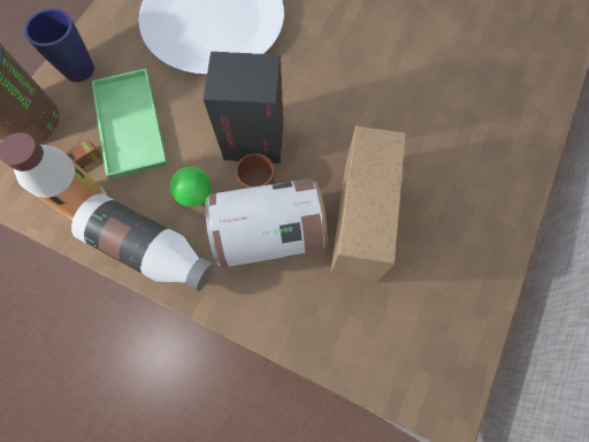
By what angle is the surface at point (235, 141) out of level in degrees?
90

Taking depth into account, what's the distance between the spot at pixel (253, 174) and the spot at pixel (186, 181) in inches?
3.0

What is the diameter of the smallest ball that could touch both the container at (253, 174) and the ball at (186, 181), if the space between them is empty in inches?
1.1

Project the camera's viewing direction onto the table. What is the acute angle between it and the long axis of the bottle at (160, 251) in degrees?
63

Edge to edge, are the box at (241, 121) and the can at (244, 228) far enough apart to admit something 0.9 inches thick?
yes

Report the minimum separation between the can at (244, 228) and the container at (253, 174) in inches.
0.2

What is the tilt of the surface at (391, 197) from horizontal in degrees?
0

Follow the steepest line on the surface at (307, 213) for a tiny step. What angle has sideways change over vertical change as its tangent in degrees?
74

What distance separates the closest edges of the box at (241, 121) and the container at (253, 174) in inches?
0.2

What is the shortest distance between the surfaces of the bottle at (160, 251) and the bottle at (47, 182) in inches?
0.3

